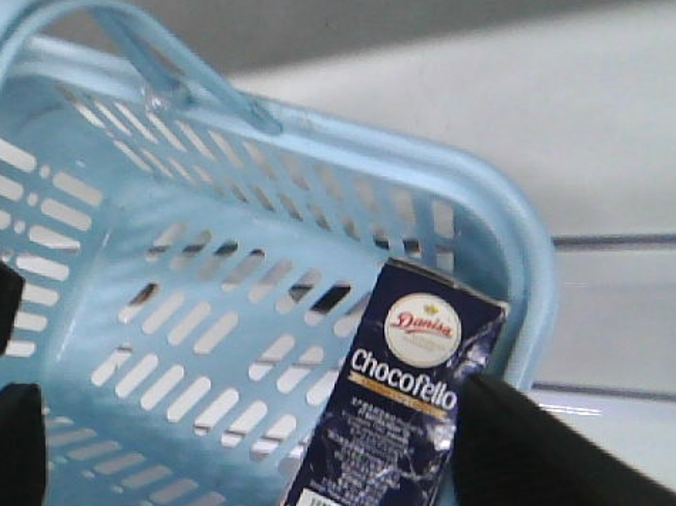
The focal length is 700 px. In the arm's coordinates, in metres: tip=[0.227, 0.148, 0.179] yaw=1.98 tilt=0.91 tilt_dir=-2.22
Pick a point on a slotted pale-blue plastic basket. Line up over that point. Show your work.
Slotted pale-blue plastic basket: at (199, 229)
Spot straight below the gripper: (442, 484)
Gap right in the image ≈ -0.158 m
Gap up in the image ≈ 0.158 m
Image right, in the arm's axes = (cos(yaw), sin(yaw)) = (cos(1.98), sin(1.98)) = (-0.398, 0.917)
Image up, in the arm's axes = (-sin(yaw), cos(yaw)) = (-0.917, -0.398)
Move = gap right × image right + gap up × image up = -0.158 × (-0.398, 0.917) + 0.158 × (-0.917, -0.398) = (-0.082, -0.208) m
Target = tip + move = (0.227, 0.148) + (-0.082, -0.208) = (0.145, -0.060) m
Length of the move = √((-0.082)² + (-0.208)²) = 0.224 m
Lined up before moving (within 0.02 m)? 0.224 ≥ 0.02, so no
